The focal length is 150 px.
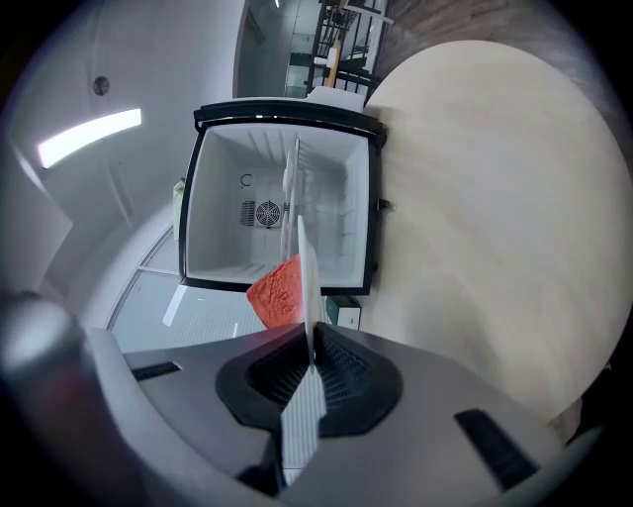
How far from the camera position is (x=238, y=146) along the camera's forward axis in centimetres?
35.4

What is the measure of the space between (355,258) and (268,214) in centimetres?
33.1

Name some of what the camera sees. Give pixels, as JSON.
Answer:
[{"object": "plate", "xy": [309, 297]}, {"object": "red wedge", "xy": [277, 292]}]

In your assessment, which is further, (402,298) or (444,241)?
(402,298)

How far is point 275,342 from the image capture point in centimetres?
7.5

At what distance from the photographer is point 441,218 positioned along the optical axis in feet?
0.626

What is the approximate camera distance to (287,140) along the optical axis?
346 mm

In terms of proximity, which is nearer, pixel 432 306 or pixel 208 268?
pixel 432 306

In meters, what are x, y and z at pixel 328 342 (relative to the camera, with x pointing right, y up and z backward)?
(0.007, -0.055, -0.085)

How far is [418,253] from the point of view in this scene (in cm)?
23.9

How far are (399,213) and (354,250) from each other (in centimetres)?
13.9

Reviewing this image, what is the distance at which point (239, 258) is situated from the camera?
1.630 feet

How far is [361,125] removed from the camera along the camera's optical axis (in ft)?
0.962

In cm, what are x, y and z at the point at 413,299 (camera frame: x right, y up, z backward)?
(17.7, -8.4, -24.0)

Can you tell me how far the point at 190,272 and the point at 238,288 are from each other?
5.11 inches

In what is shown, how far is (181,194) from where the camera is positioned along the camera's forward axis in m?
0.295

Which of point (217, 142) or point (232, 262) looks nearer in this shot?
point (217, 142)

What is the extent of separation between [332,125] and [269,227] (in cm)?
36.8
